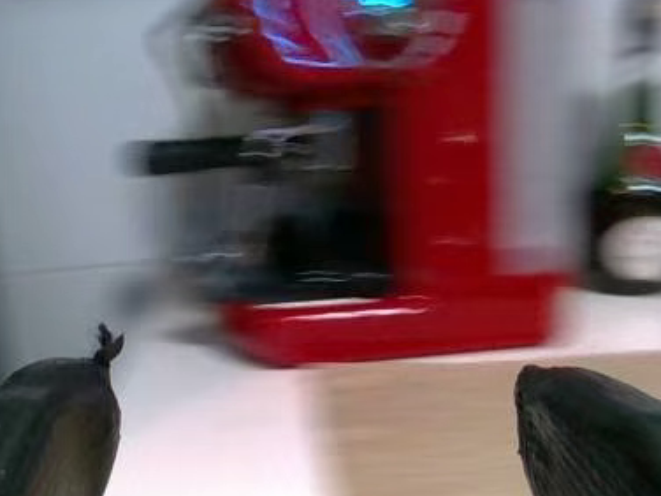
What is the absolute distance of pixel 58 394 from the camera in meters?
0.077

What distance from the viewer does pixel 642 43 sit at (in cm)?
64.1

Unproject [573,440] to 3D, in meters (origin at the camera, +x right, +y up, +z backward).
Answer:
(0.028, -0.023, -0.085)

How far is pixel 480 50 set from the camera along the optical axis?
0.482 metres

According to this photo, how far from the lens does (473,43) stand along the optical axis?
0.481 metres

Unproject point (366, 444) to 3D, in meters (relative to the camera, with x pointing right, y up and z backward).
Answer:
(0.018, -0.098, -0.352)

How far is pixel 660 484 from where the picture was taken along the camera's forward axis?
0.225ft

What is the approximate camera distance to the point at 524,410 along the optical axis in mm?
101

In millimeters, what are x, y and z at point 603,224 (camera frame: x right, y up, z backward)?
(226, 18, -622)

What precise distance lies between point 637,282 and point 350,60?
12.26 inches

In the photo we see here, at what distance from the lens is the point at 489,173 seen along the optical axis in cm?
49.9

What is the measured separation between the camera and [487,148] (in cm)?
49.5

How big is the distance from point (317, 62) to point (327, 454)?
0.855 ft

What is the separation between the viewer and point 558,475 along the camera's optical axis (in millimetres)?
90
